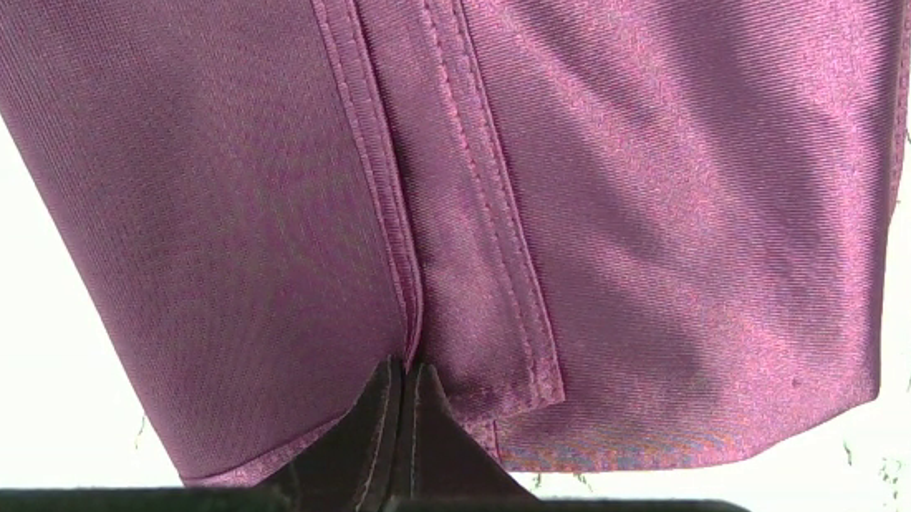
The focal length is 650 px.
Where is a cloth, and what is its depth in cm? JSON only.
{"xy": [559, 148], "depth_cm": 12.5}
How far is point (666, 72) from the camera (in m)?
0.12
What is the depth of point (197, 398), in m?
0.15
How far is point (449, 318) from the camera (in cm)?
14.2
